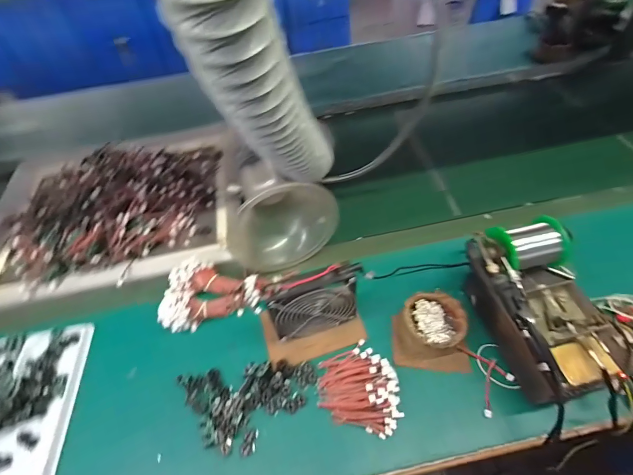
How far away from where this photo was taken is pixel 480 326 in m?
0.500

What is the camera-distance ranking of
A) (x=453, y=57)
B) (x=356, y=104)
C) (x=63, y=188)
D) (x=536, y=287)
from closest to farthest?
1. (x=536, y=287)
2. (x=63, y=188)
3. (x=356, y=104)
4. (x=453, y=57)

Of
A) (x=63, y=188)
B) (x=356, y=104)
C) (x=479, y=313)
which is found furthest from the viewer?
(x=356, y=104)

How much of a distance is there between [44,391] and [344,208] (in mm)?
743

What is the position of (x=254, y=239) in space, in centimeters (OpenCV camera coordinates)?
(-10.4, 0.4, 57.0)

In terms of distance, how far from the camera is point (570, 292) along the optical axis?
0.444 meters

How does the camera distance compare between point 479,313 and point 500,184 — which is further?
point 500,184

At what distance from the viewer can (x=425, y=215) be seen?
88.9 cm

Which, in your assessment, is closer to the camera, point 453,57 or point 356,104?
point 356,104

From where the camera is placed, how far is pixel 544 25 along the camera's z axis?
107.8 cm

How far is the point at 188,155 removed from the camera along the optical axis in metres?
0.803

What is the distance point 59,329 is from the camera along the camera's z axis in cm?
53.3

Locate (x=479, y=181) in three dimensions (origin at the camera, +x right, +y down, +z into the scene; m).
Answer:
(0.357, -0.123, 0.744)

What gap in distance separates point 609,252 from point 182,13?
1.180m

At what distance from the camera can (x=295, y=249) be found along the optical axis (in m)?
0.550

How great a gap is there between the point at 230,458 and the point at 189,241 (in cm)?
37.8

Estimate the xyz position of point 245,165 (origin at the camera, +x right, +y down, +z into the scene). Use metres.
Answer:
(-0.123, -0.126, 0.595)

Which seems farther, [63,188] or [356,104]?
[356,104]

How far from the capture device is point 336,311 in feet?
1.575

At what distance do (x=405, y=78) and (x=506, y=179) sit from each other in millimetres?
364

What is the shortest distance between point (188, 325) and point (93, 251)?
0.891 feet

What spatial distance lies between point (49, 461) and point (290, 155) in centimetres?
48.9

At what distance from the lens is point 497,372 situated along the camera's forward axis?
0.459 m
